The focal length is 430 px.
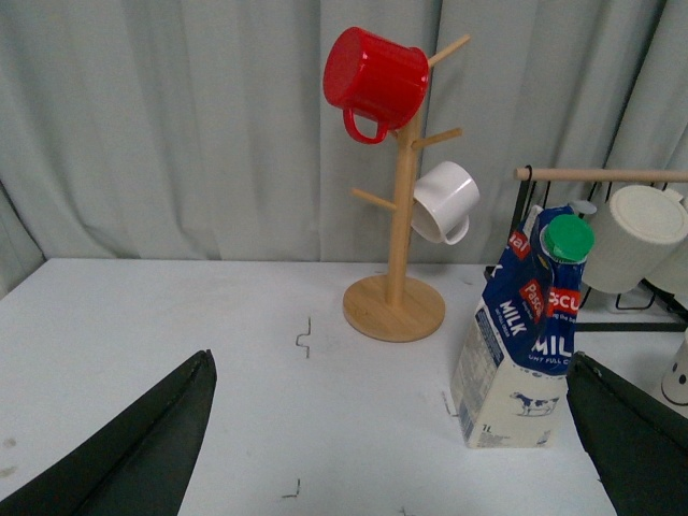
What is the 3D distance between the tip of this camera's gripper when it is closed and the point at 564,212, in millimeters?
239

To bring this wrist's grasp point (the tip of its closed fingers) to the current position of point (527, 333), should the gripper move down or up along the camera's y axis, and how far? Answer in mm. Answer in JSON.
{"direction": "down", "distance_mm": 28}

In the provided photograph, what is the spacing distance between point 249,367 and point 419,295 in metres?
0.224

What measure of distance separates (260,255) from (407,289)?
21.6 cm

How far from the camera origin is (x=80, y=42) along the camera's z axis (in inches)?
17.09

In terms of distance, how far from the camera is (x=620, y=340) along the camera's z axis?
19.35 inches

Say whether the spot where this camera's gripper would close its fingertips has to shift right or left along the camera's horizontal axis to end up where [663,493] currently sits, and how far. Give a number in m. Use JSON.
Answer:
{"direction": "right", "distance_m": 0.046}

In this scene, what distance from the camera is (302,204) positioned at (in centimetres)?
55.6

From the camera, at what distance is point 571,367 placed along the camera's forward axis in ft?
0.328

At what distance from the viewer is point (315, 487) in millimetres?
336

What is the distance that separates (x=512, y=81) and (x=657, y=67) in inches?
5.88

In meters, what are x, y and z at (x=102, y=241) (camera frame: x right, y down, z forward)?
(-0.344, -0.033, 0.608)

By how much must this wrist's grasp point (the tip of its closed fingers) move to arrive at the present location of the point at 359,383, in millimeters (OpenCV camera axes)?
(7, 98, 329)

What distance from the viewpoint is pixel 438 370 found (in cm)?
44.7

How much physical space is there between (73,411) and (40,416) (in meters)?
0.028

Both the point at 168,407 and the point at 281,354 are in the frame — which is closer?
the point at 168,407

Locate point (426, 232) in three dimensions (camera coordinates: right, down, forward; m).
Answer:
(0.094, -0.036, 0.492)

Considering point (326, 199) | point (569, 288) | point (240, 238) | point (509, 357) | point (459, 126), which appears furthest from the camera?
point (240, 238)

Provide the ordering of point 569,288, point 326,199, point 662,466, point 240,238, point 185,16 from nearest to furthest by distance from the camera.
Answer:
1. point 662,466
2. point 569,288
3. point 185,16
4. point 326,199
5. point 240,238

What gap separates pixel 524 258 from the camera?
330 millimetres

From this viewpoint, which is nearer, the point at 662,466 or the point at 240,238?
the point at 662,466

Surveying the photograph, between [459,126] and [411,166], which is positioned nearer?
[411,166]

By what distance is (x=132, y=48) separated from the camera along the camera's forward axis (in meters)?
0.436

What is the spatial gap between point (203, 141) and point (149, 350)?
244 mm

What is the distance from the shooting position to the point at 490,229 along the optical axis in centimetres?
58.6

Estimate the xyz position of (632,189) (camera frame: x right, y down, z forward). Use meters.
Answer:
(0.293, -0.076, 0.431)

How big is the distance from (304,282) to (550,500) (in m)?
0.370
